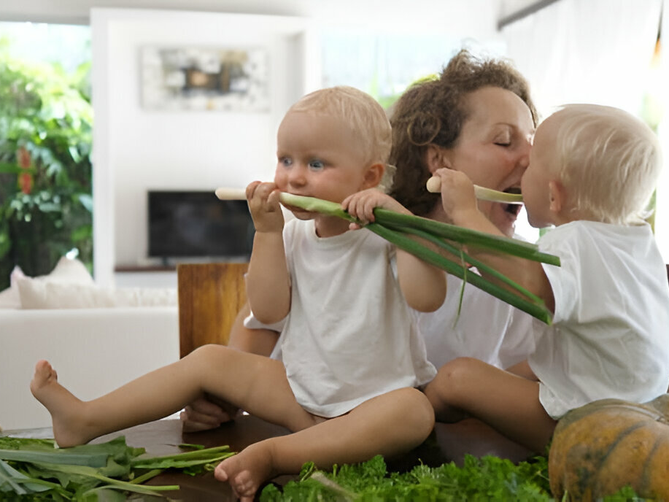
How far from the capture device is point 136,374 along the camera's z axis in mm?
3144

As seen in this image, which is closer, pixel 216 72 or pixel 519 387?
pixel 519 387

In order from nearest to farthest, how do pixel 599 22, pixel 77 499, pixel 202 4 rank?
pixel 77 499, pixel 599 22, pixel 202 4

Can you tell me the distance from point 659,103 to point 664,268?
15.1 feet

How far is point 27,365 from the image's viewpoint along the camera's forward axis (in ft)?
10.0

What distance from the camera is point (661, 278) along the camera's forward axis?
110cm

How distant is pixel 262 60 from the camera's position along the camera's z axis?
779cm

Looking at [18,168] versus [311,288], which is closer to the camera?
[311,288]

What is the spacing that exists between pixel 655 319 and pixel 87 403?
0.77 metres

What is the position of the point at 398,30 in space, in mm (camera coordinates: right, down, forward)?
(583, -2002, 7527)

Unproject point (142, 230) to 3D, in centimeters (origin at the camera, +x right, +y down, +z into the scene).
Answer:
(-178, -19, 785)

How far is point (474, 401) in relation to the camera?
1076mm

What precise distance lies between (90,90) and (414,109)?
22.9 feet

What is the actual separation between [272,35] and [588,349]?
718 centimetres

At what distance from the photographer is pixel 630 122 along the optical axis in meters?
1.07

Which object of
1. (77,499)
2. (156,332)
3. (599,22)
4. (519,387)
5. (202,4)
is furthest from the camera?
(202,4)

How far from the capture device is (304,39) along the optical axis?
747cm

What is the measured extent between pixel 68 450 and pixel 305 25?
6.84 meters

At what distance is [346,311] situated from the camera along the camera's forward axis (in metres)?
1.18

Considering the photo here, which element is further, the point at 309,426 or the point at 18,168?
the point at 18,168

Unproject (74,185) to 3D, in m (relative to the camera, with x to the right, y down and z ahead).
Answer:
(-2.42, -0.61, 7.89)

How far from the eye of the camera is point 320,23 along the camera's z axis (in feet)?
24.6

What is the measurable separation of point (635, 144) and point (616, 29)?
4.84 m
